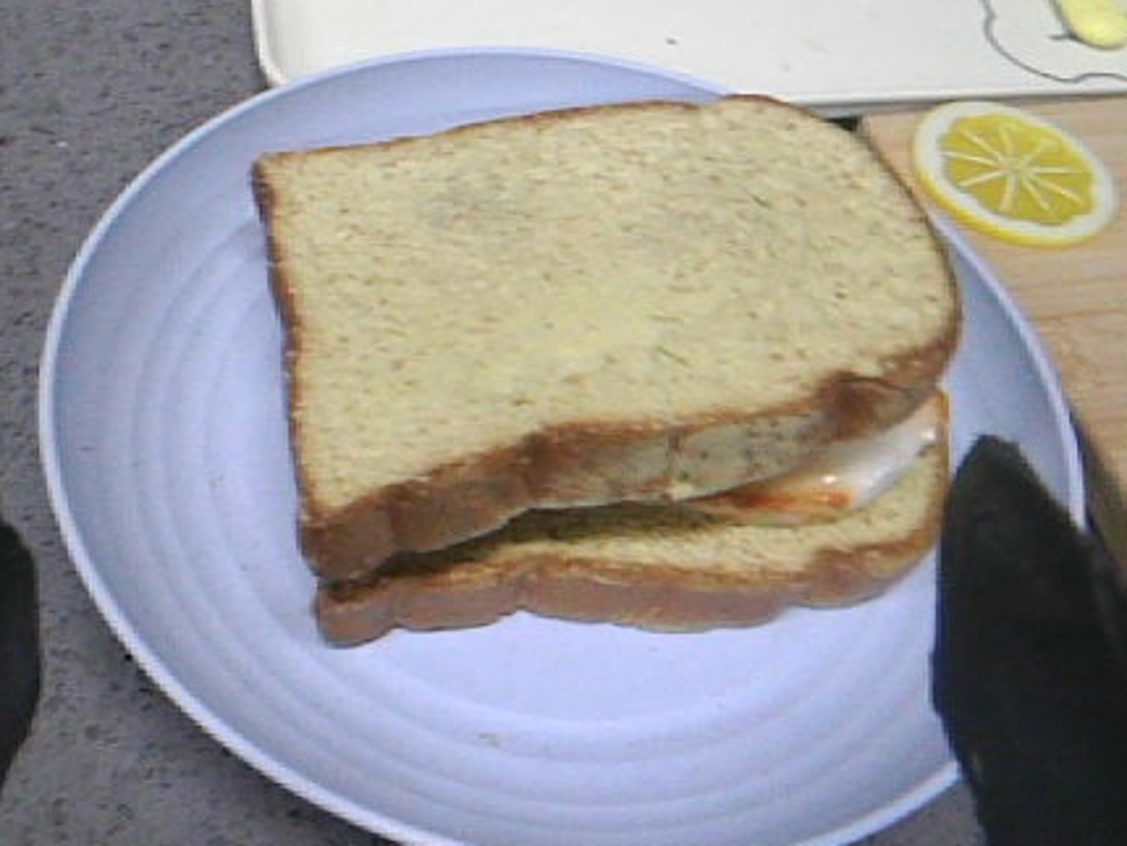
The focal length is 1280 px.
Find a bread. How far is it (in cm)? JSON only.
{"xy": [617, 302], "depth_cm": 25.9}
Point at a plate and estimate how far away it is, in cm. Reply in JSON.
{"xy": [530, 747], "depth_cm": 25.0}
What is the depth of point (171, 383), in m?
0.30
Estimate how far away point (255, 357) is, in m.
0.31
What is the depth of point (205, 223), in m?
0.32
